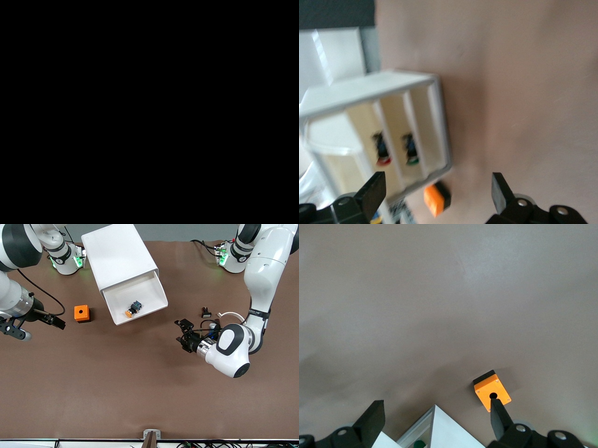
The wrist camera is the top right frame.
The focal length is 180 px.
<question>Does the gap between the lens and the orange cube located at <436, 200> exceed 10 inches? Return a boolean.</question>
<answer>True</answer>
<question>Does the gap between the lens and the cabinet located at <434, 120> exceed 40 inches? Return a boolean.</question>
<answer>False</answer>
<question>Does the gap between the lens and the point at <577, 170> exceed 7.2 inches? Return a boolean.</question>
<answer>True</answer>
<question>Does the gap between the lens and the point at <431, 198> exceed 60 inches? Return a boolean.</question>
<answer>False</answer>
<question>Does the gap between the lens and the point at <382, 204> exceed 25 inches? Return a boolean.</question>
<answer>False</answer>
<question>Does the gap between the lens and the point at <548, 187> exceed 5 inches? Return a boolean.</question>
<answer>True</answer>
